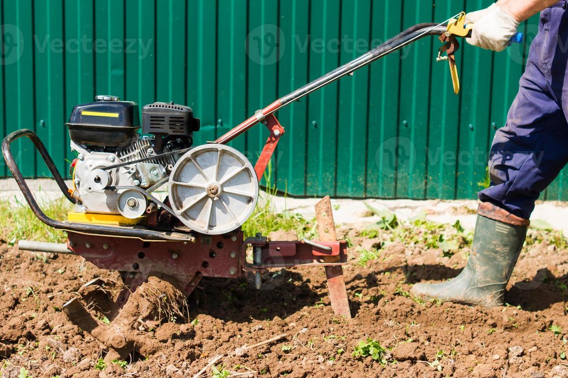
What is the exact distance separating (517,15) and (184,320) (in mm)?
2047

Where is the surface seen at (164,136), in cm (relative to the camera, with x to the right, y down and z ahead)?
(-53, -23, 700)

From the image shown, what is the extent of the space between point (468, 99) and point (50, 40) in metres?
3.03

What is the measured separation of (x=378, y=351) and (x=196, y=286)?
1.23 metres

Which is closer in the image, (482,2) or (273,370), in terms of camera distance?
(273,370)

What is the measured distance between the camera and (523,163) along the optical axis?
7383 mm

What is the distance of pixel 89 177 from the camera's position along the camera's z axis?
6.83 m

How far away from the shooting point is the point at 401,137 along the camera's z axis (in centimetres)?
1143

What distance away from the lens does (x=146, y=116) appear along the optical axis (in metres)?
6.89

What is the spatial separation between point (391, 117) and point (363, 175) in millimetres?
483

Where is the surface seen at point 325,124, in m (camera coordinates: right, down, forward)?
(0.30, -0.47, 11.39)

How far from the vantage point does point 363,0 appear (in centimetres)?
1105

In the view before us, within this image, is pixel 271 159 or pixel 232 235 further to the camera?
pixel 271 159

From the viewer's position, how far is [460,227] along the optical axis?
32.8 ft

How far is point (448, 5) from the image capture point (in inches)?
434

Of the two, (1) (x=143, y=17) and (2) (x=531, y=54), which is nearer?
(2) (x=531, y=54)

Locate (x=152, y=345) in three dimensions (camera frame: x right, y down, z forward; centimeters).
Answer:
(-55, 65, 657)

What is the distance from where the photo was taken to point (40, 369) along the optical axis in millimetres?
6240

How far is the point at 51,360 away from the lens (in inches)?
252

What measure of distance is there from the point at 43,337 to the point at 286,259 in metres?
1.19

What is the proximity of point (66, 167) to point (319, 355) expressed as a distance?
5321mm
